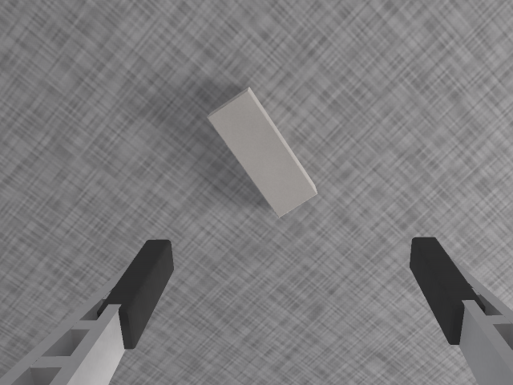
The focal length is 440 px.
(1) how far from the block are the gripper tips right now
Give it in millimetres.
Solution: About 97 millimeters.
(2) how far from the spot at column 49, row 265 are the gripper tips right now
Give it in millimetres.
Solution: About 181 millimeters.
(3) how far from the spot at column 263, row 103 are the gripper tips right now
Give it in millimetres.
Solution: About 116 millimeters.
